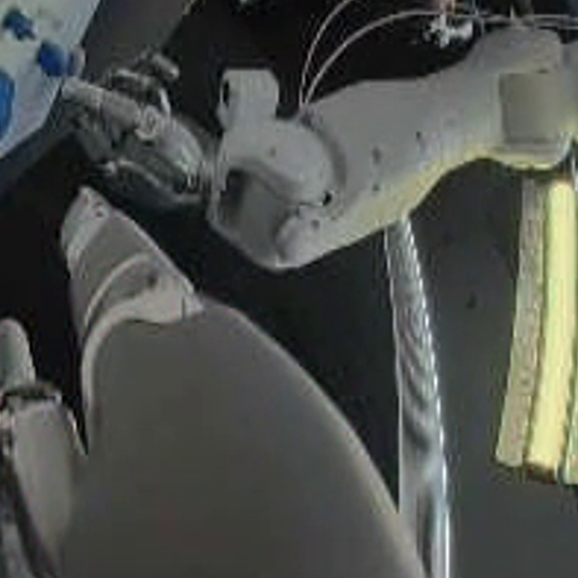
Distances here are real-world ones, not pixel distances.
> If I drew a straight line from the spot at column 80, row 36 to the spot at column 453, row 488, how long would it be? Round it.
About 1.7 metres.
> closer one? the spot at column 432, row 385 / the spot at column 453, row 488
That's the spot at column 453, row 488.
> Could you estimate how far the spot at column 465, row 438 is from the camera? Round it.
About 1.7 metres.
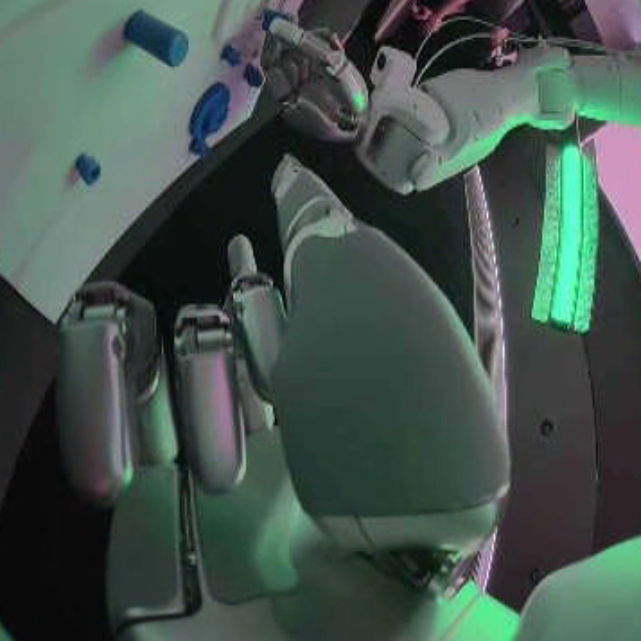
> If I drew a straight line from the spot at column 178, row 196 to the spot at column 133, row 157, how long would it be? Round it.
About 0.2 metres.
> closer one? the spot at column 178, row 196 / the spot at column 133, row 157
That's the spot at column 133, row 157.
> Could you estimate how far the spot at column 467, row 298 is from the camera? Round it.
About 1.7 metres.
